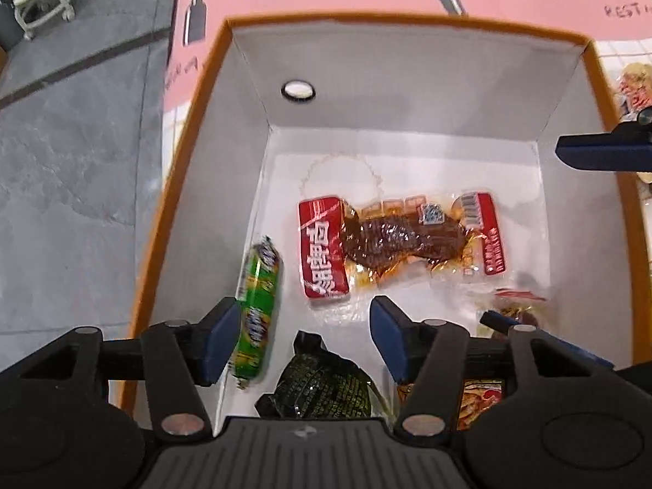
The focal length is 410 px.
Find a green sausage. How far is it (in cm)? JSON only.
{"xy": [257, 309], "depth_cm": 24.2}
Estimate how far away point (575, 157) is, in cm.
13.4
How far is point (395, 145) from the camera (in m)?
0.293
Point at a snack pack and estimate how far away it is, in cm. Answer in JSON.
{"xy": [644, 89], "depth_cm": 23.0}
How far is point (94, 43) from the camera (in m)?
1.062
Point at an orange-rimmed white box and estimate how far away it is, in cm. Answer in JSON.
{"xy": [413, 31], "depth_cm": 20.7}
